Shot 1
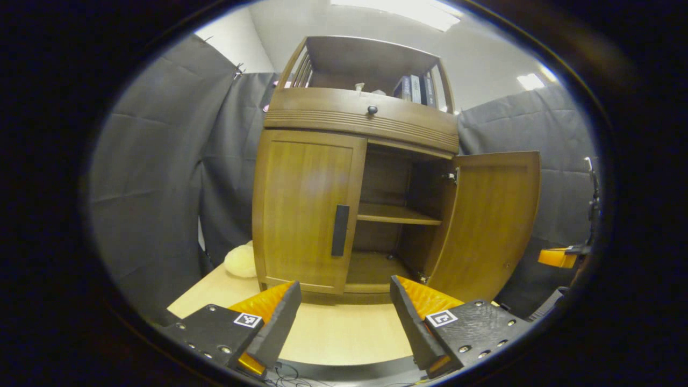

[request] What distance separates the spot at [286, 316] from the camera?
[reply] About 3.7 in from the camera.
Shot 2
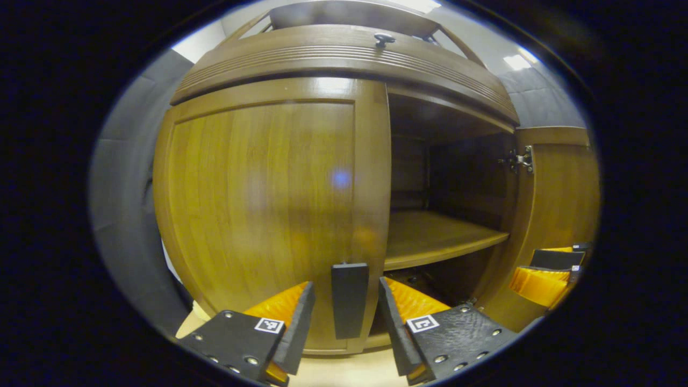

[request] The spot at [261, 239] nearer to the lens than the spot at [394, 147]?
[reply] yes
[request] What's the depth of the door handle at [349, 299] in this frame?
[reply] 5.6 in, roughly.
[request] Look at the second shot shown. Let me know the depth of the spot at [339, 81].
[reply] I'd say 5.3 in.
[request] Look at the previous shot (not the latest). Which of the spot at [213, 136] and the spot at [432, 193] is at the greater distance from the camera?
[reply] The spot at [213, 136] is the farther one.
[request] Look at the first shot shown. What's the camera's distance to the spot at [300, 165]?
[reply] 17.2 in.
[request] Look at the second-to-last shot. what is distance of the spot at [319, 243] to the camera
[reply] It's about 18.5 in away.
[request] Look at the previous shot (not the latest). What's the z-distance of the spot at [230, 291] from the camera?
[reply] I'd estimate 17.6 in.
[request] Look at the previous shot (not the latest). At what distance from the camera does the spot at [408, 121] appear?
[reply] Approximately 17.3 in.
